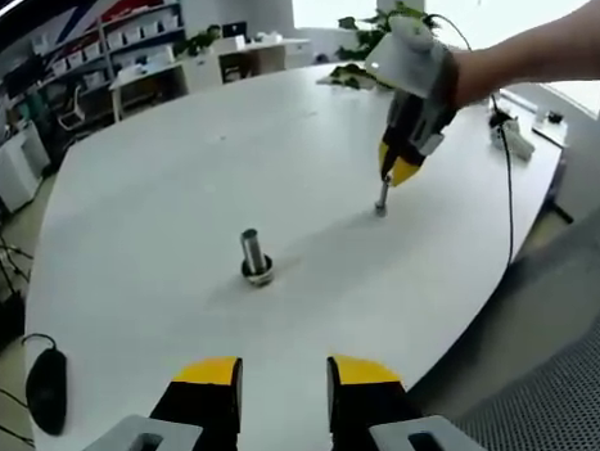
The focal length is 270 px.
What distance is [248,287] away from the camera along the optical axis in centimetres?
29.6

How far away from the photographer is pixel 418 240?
1.108 ft

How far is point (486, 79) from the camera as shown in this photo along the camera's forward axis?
20.4cm

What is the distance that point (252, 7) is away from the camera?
12.443ft

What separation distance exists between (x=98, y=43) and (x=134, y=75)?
252.0 centimetres

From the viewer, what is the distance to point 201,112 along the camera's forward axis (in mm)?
772

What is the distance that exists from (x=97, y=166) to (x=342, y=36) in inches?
136.51

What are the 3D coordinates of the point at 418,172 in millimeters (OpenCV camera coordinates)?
(216, -97, 457)

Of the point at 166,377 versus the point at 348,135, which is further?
the point at 348,135

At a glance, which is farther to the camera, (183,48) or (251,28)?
(251,28)

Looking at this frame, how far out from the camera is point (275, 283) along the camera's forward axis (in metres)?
0.300

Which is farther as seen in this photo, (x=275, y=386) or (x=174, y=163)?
(x=174, y=163)

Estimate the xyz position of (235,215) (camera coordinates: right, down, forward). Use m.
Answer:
(-0.093, -0.015, 0.388)

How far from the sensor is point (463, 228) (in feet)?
1.151

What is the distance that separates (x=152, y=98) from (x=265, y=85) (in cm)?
374.3

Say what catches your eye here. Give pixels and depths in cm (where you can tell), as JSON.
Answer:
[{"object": "broad white rounded tabletop", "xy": [174, 168], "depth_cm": 50.8}, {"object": "black computer mouse", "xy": [49, 389]}, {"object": "green leafy plant", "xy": [366, 40], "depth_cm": 80.3}]

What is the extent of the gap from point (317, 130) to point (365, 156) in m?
0.152

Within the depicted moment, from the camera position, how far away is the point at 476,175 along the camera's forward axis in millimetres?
457
